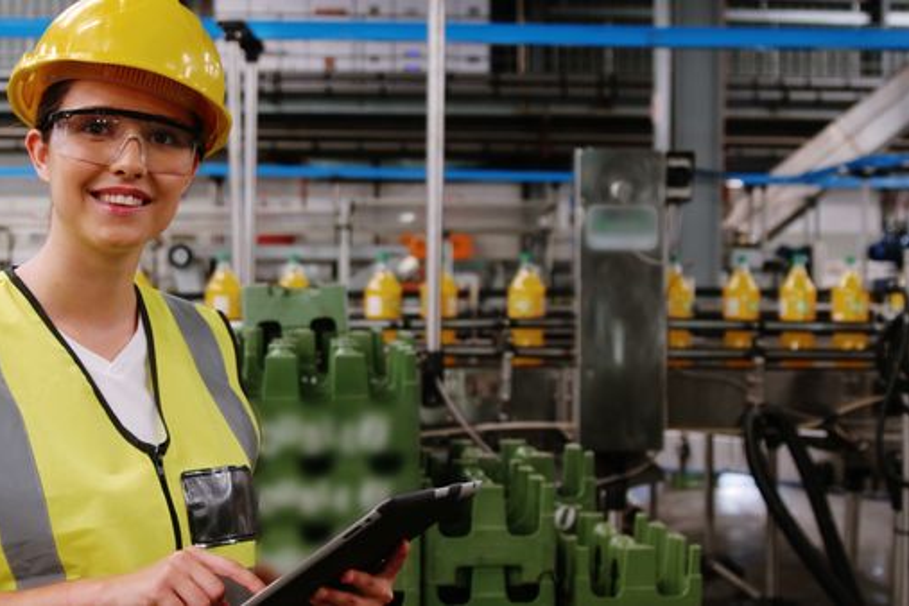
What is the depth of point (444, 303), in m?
4.445
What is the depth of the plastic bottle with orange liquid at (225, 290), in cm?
403.1
